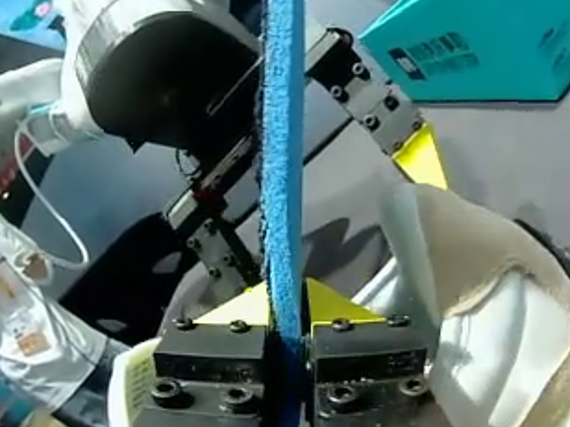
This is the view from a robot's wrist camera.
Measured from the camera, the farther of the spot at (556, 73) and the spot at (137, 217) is the spot at (137, 217).
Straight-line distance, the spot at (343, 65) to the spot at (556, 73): 226 millimeters.
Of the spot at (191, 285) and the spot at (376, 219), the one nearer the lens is the spot at (376, 219).
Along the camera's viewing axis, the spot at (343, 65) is 163 millimeters out.
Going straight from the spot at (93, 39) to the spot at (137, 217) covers 2621 millimeters.
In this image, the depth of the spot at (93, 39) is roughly 135 millimeters.
